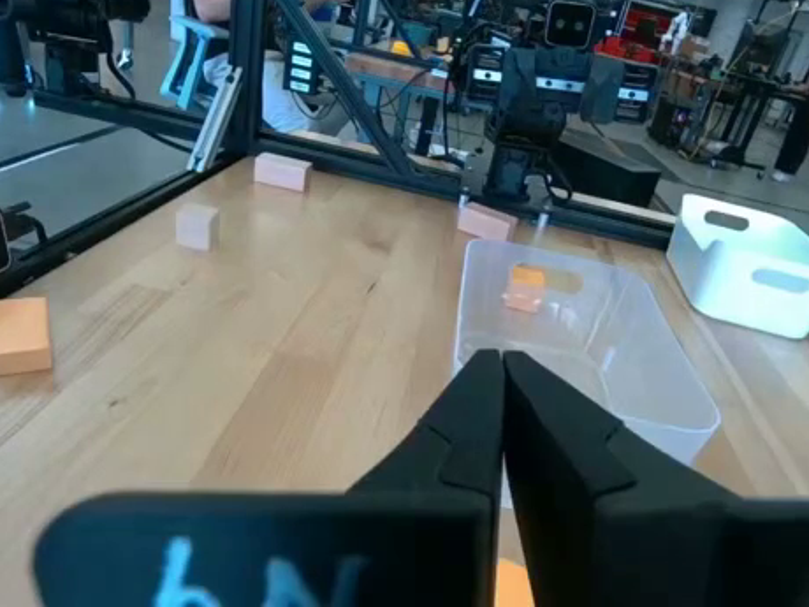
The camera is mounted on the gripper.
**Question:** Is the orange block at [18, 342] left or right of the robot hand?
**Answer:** left

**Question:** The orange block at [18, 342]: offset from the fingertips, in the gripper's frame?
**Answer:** left: 25.6 cm; down: 8.8 cm; forward: 19.6 cm

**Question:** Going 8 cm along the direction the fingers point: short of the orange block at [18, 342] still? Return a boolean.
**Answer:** true

